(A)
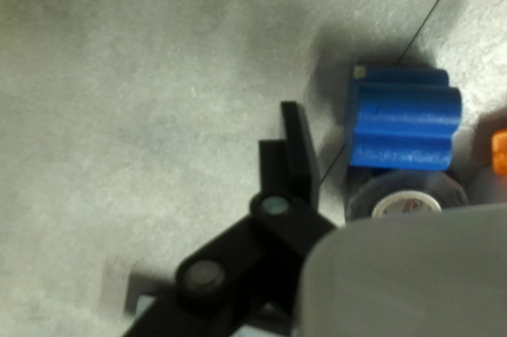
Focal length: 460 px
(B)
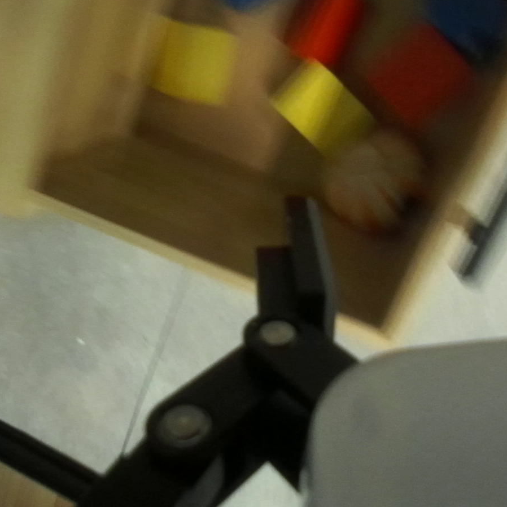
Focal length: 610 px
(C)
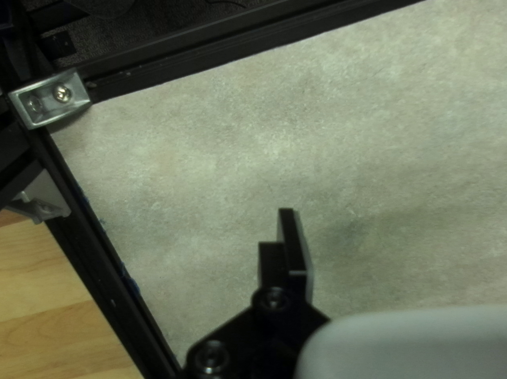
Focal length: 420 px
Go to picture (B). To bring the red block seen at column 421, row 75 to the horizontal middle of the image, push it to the left.
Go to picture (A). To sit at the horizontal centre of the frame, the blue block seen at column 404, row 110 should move left.
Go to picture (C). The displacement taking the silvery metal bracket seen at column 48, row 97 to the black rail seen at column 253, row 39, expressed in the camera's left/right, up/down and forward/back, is 0.105m to the right, 0.028m up and 0.004m back.
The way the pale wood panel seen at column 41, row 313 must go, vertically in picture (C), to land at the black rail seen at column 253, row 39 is up.
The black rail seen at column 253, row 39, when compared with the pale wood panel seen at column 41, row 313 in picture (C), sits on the right.
